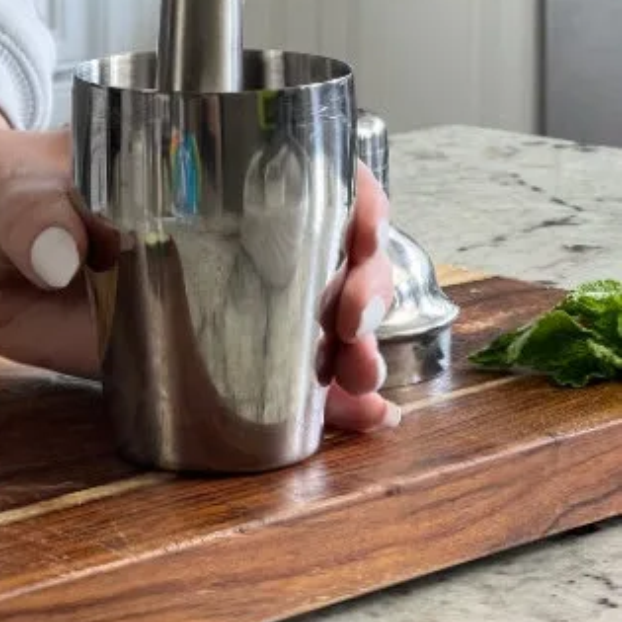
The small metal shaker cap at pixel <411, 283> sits 4.1 feet from the camera.
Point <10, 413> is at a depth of 4.0 feet.
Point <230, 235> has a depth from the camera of 3.7 feet.
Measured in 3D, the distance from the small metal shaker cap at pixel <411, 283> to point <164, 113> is 0.5 feet.
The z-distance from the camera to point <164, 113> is 3.7 feet.
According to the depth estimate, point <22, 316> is 4.1 feet from the camera.
